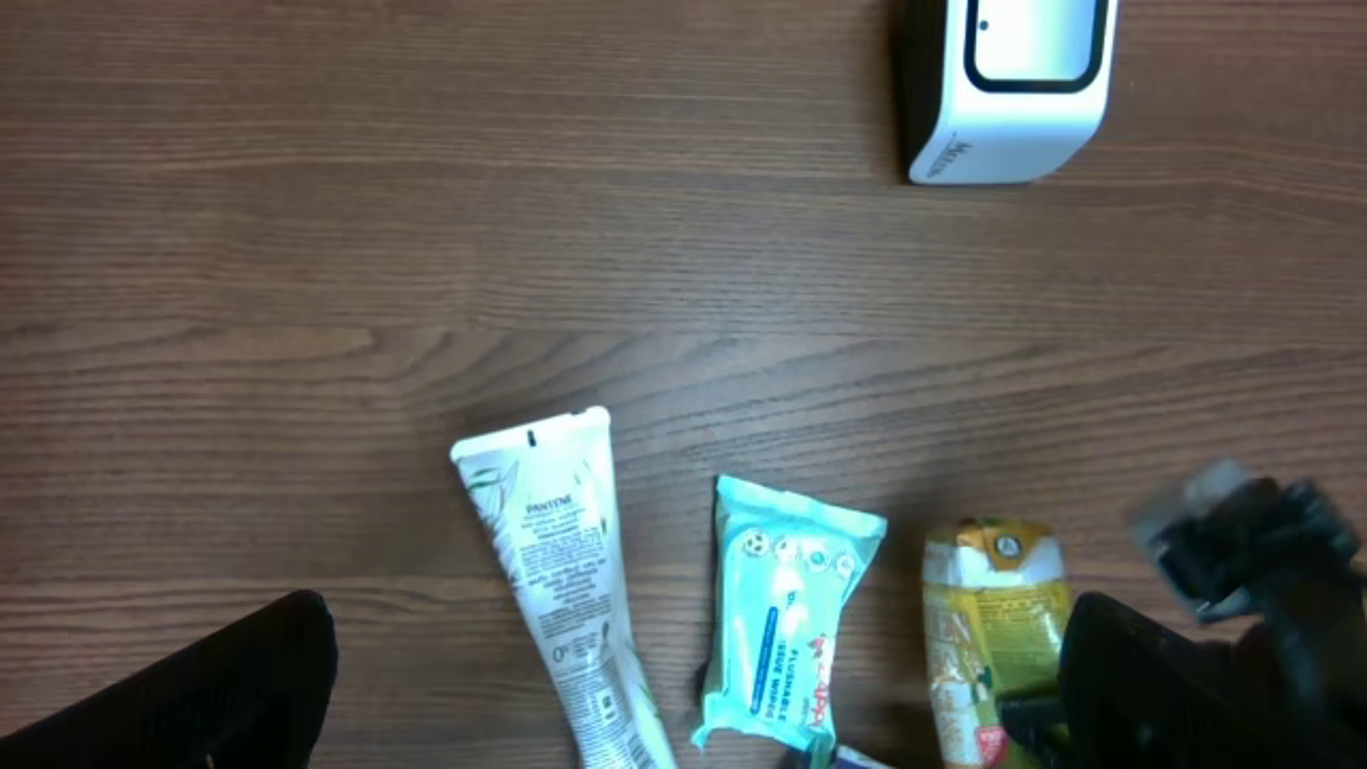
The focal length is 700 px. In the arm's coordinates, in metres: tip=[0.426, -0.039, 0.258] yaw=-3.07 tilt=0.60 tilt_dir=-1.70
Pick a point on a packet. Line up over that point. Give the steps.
Packet: at (795, 543)
Where the gripper would land: (614, 521)
Gap right in the picture ≈ 0.089 m
Gap up in the picture ≈ -0.009 m
Picture right, in the arm's axes = (cos(yaw), sin(yaw)) = (cos(-3.07), sin(-3.07)) = (-0.997, -0.072)
Picture up, in the arm's axes = (-sin(yaw), cos(yaw)) = (0.072, -0.997)
Move = gap right × picture right + gap up × picture up = 0.089 × (-0.997, -0.072) + (-0.009) × (0.072, -0.997) = (-0.089, 0.003) m
Goal = tip + move = (0.426, -0.039) + (-0.089, 0.003) = (0.337, -0.036) m
Distance to move = √((-0.089)² + 0.003²) = 0.089 m
Lined up before the move (within 0.02 m)? 0.089 ≥ 0.02, so no
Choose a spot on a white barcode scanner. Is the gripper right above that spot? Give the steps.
White barcode scanner: at (1004, 60)
Where the gripper would land: (614, 521)
Gap right in the picture ≈ 0.181 m
Gap up in the picture ≈ 0.226 m
Picture right, in the arm's axes = (cos(yaw), sin(yaw)) = (cos(-3.07), sin(-3.07)) = (-0.997, -0.072)
Picture up, in the arm's axes = (-sin(yaw), cos(yaw)) = (0.072, -0.997)
Move = gap right × picture right + gap up × picture up = 0.181 × (-0.997, -0.072) + 0.226 × (0.072, -0.997) = (-0.164, -0.238) m
Goal = tip + move = (0.426, -0.039) + (-0.164, -0.238) = (0.262, -0.277) m
Distance to move = √((-0.164)² + (-0.238)²) = 0.289 m
Lined up (within 0.02 m)? 0.289 ≥ 0.02, so no
